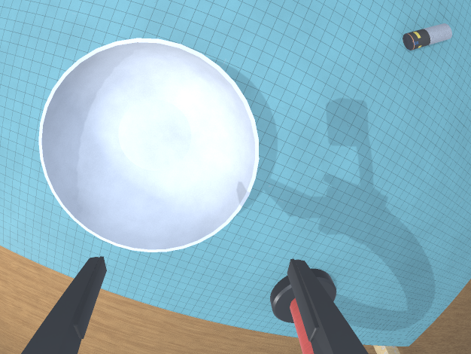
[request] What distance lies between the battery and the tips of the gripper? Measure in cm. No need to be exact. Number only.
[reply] 31
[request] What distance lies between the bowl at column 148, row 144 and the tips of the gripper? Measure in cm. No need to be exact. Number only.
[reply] 19
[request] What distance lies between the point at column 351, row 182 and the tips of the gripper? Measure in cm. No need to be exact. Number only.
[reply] 26
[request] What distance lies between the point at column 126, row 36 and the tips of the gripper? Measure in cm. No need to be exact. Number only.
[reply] 22
